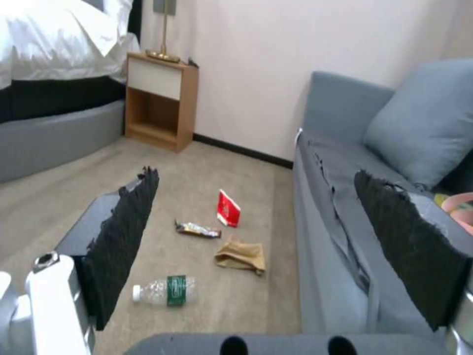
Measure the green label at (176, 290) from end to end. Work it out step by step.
Physical span ≈ 5.3 cm
Endpoints: (167, 290), (185, 290)
Span in pixels = 185 - 167 = 18 px
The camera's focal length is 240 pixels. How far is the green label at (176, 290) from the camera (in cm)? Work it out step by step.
Distance = focal length × physical span / span in pixels = 240 × 5.3 / 18 = 70.7 cm
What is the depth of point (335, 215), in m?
0.610
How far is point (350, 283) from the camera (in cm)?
43.7
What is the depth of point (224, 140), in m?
1.938
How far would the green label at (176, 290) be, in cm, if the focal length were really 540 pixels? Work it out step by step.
Distance = focal length × physical span / span in pixels = 540 × 5.3 / 18 = 159.0 cm
